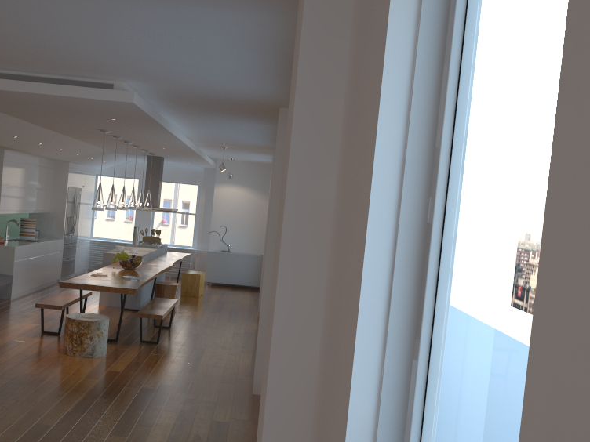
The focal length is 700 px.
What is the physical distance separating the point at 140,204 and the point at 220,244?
3966 mm

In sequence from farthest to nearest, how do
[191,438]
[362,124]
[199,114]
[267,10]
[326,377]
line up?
[199,114] → [191,438] → [267,10] → [326,377] → [362,124]

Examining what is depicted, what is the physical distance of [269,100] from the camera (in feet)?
20.1

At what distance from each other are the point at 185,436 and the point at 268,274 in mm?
1840

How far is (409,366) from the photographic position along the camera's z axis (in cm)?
118

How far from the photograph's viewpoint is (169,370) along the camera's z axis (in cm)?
712

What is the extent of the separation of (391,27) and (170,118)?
7.25m

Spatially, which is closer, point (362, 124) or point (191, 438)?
point (362, 124)

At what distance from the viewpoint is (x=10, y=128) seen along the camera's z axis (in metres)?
8.48

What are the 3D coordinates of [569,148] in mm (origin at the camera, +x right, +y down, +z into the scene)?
(161, -43, 417)

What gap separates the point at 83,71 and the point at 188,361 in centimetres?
349

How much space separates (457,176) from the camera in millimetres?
1087

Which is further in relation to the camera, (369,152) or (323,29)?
(323,29)

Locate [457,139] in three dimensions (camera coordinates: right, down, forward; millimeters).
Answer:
(256, -128, 1110)

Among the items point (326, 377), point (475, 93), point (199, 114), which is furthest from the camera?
point (199, 114)

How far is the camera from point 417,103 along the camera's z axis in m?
1.17

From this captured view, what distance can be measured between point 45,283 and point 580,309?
41.3 ft

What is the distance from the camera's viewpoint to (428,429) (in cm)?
111

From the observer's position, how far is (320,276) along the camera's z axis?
1.80m

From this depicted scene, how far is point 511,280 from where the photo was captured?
0.81 metres

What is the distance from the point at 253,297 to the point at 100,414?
8055mm

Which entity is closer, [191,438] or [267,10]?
[267,10]

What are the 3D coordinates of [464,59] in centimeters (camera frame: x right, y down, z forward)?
(27, -26, 112)
